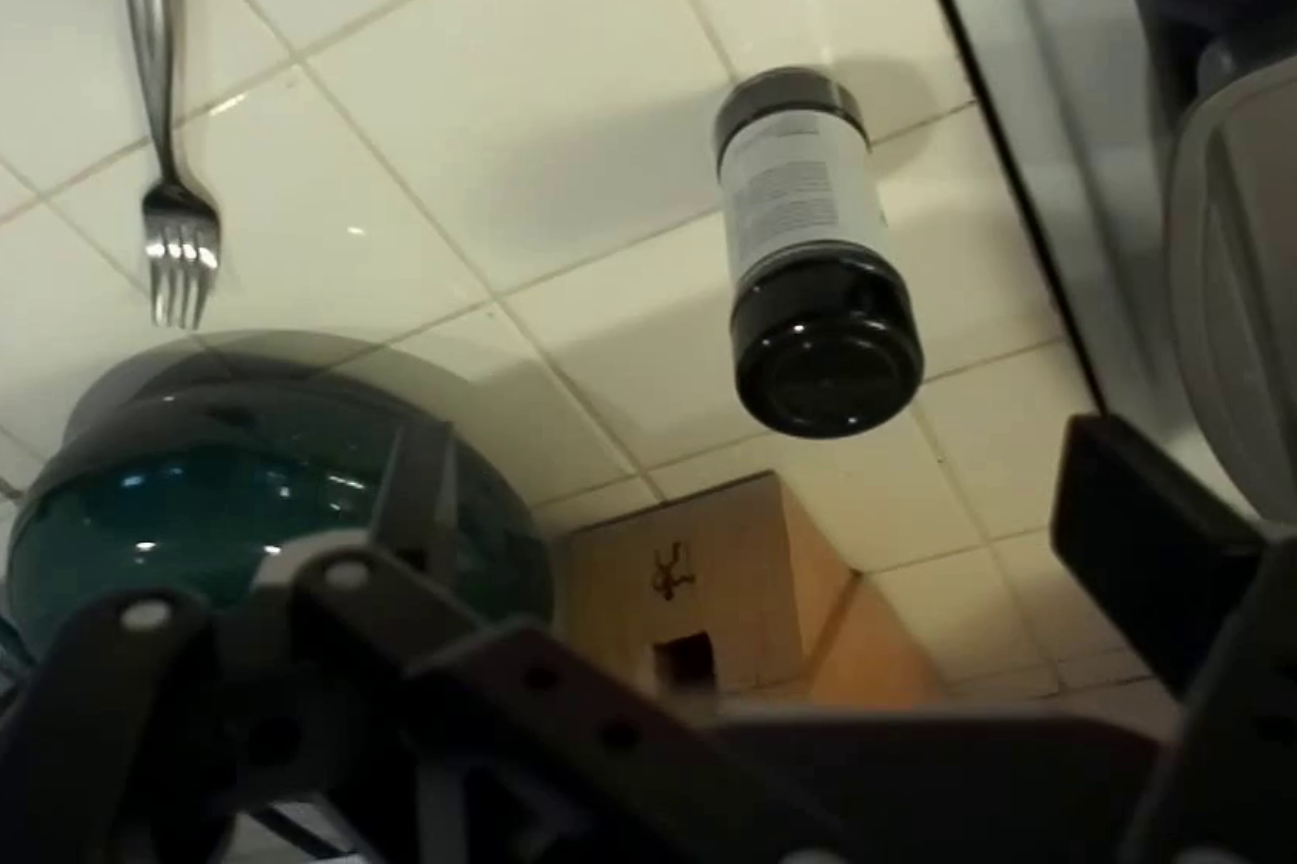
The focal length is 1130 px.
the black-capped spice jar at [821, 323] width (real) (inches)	1.5
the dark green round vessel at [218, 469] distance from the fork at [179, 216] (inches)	3.5
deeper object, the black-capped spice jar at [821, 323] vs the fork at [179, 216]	fork
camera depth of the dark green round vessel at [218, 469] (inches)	15.3
